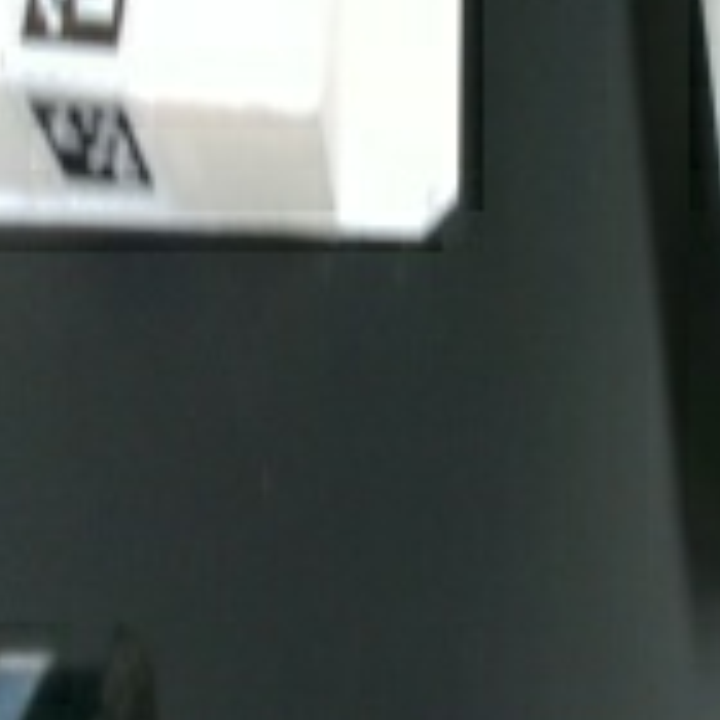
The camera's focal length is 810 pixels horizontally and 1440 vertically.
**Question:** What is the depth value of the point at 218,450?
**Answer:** About 7.0 inches

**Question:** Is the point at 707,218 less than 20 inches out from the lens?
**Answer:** Yes

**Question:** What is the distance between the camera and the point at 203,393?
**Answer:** About 7.1 inches

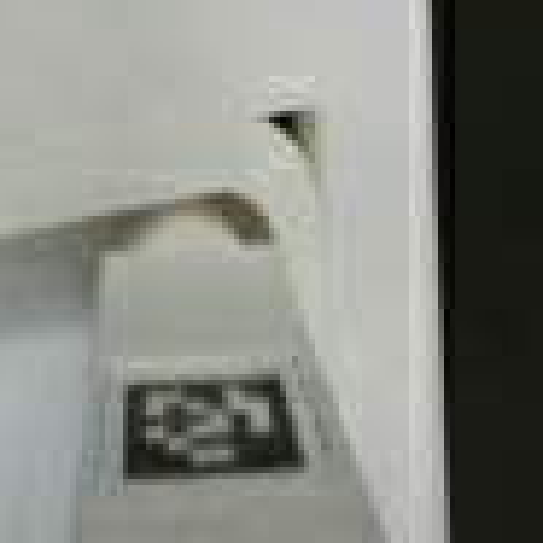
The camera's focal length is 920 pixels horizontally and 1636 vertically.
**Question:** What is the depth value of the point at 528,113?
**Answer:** About 7.9 inches

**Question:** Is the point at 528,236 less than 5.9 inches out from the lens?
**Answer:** No

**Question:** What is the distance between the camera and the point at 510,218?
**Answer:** About 7.9 inches

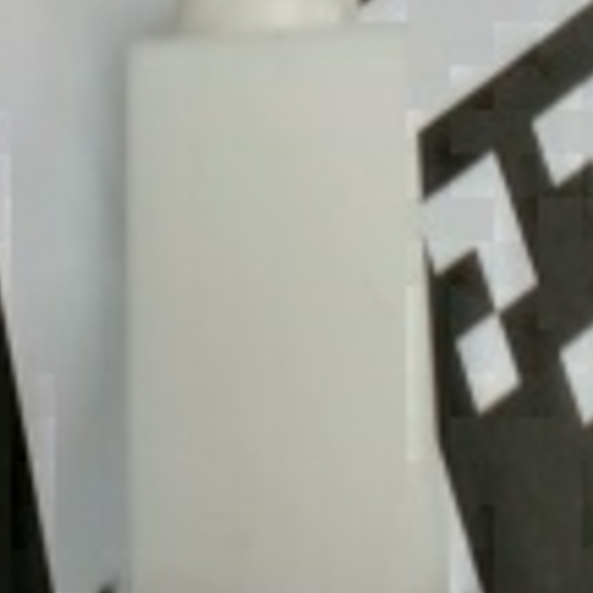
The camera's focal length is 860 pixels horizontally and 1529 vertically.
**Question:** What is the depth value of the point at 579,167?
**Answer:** About 4.9 inches

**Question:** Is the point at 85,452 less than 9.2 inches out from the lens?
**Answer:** Yes

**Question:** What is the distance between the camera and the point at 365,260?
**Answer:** About 3.3 inches

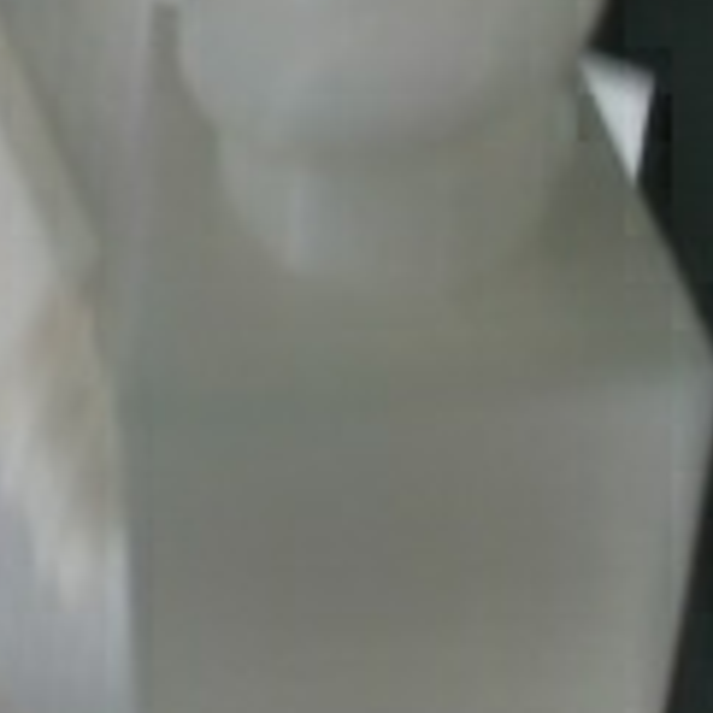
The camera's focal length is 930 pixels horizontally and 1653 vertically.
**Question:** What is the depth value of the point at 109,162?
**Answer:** About 7.4 inches

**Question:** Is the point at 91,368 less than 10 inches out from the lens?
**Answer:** Yes

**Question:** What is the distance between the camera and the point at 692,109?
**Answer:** About 7.5 inches

